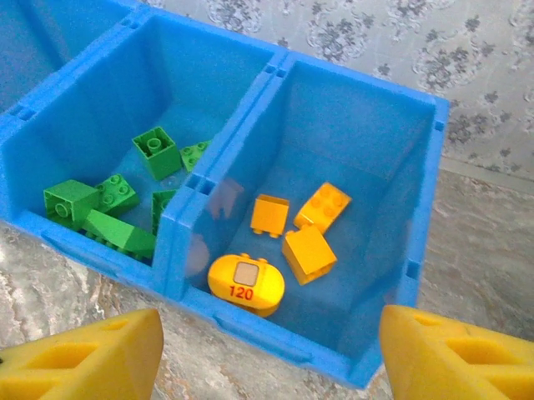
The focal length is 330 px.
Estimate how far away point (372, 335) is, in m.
0.204
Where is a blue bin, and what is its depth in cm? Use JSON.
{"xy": [294, 121], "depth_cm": 34.8}
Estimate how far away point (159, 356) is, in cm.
9.4
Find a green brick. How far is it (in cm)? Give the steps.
Position in the image: (119, 197)
Edge pixels: (98, 207), (130, 186)
Apparent size = sqrt((130 - 98)^2 + (207 - 186)^2) = 38 px
Physical size ≈ 3.5 cm
Depth = focal length * physical size / apparent size = 330 * 3.5 / 38 = 30.4 cm
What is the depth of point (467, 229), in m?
0.349
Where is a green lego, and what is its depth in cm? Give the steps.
Position in the image: (158, 150)
Edge pixels: (148, 131), (170, 174)
Apparent size = sqrt((170 - 148)^2 + (174 - 131)^2) = 48 px
Physical size ≈ 4.9 cm
Depth = focal length * physical size / apparent size = 330 * 4.9 / 48 = 33.7 cm
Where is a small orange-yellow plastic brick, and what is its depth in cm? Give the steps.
Position in the image: (325, 206)
Edge pixels: (309, 200), (333, 220)
Apparent size = sqrt((333 - 309)^2 + (220 - 200)^2) = 31 px
Physical size ≈ 3.1 cm
Depth = focal length * physical size / apparent size = 330 * 3.1 / 31 = 33.0 cm
